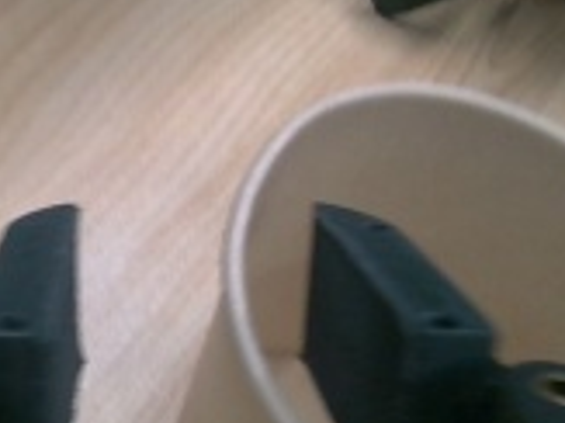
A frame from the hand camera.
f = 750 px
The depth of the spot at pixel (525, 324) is 15 cm.
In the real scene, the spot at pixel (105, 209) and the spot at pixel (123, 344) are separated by 4 cm, point to point.
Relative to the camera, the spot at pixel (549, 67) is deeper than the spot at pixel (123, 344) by 14 cm.
